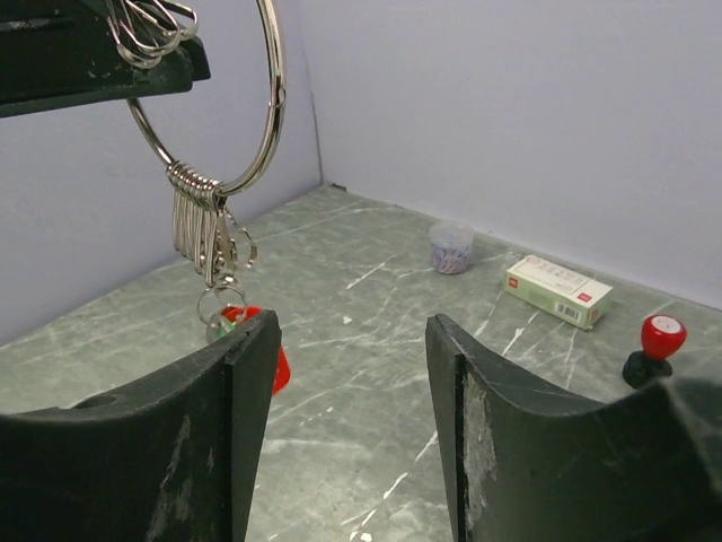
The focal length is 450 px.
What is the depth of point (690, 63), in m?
0.456
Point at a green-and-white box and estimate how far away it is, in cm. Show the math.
Position in the image: (562, 293)
Opposite edges: (508, 270), (604, 311)
Size in pixels = √((604 − 508)² + (311 − 270)²) = 104 px
Real size ≈ 11.9 cm
Distance from the camera = focal length × real size / size in pixels = 450 × 11.9 / 104 = 51.5 cm
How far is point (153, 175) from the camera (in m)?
0.662
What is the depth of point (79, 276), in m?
0.625
